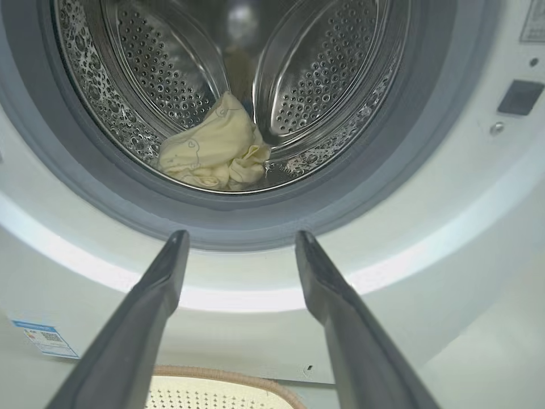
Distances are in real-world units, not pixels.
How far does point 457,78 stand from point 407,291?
201 millimetres

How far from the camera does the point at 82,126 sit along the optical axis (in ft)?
0.793

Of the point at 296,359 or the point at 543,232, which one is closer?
the point at 543,232

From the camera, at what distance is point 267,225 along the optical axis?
269 millimetres

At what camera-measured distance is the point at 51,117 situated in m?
0.199

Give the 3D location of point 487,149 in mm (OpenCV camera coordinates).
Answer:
(159, -41, 220)

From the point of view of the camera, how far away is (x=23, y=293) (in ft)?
0.975

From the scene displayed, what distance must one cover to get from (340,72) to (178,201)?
39.2cm

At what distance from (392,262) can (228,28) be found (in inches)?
16.52

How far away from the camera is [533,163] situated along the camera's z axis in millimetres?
214

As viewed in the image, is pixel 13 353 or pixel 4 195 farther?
pixel 13 353

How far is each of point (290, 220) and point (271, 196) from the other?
0.046m

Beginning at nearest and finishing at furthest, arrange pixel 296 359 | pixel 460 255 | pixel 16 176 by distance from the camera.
pixel 16 176 → pixel 460 255 → pixel 296 359

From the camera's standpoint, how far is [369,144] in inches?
9.50

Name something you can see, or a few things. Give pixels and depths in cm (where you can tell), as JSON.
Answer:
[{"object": "white washing machine", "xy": [446, 188], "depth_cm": 24.1}, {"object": "cream clothes", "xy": [213, 150]}]

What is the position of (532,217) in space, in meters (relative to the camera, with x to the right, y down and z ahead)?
(0.208, 0.011, 0.239)

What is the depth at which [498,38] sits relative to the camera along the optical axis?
6.88 inches

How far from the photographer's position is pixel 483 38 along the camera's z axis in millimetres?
173
